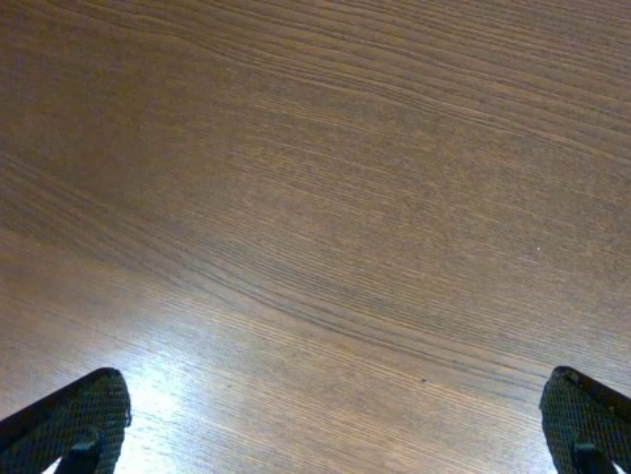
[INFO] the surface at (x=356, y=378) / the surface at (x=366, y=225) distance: 11 centimetres
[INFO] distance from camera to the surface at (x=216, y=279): 33 centimetres
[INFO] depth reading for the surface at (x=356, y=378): 31 centimetres
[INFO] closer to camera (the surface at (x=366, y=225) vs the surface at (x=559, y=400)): the surface at (x=559, y=400)
